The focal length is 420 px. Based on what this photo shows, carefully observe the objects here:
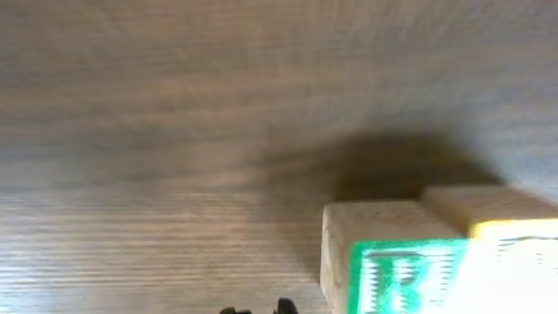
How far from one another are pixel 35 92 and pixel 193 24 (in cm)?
5.0

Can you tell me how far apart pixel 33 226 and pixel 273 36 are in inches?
3.69

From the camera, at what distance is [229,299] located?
135mm

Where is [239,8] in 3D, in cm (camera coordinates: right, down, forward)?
(-1.1, -4.1, 11.8)

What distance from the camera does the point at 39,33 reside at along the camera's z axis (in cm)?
11.4

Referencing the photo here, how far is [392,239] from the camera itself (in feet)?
0.336

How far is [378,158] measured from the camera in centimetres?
13.0

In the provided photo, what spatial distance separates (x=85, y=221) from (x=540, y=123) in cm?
14.3

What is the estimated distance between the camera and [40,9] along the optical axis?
0.369 feet

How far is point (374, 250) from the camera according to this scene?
0.330 feet

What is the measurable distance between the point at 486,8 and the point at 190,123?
3.57 inches

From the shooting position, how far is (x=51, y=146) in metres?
0.120

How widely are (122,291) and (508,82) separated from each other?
136 millimetres

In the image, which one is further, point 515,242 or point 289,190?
point 289,190

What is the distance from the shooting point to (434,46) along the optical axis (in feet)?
0.409

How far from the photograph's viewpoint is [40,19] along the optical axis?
113mm

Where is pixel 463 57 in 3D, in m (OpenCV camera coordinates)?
(0.053, -0.029, 0.126)

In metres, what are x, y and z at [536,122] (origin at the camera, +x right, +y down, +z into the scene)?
(0.078, -0.010, 0.132)

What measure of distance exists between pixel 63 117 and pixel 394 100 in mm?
98

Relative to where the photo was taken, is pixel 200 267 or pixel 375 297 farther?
pixel 200 267
